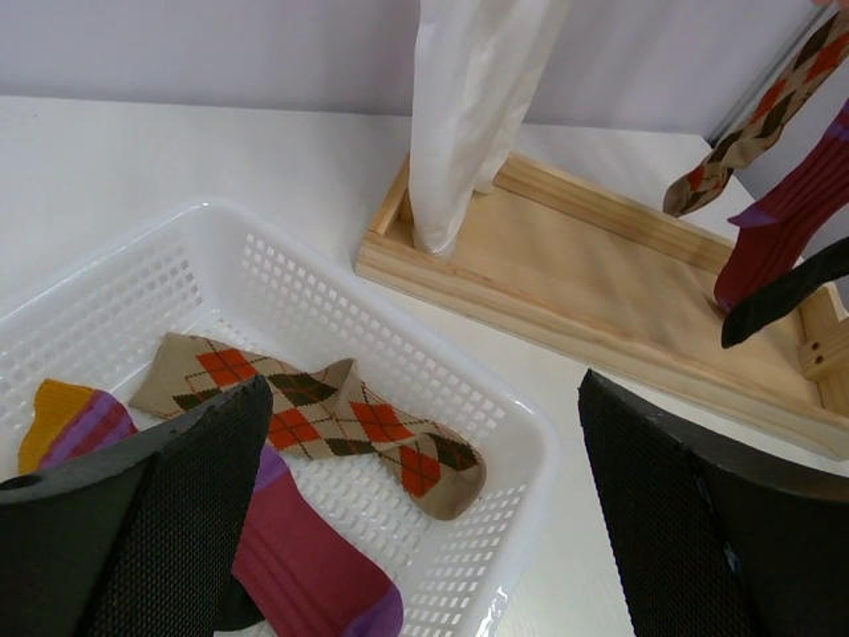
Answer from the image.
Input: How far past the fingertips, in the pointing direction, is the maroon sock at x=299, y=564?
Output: It's 1.5 centimetres.
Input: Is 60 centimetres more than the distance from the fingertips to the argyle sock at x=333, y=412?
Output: yep
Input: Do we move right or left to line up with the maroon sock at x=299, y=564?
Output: Left, I think.
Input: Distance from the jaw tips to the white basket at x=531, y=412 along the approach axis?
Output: Around 10.4 centimetres to go.
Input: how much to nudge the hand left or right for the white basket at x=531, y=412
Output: Probably 7.5 centimetres to the right.
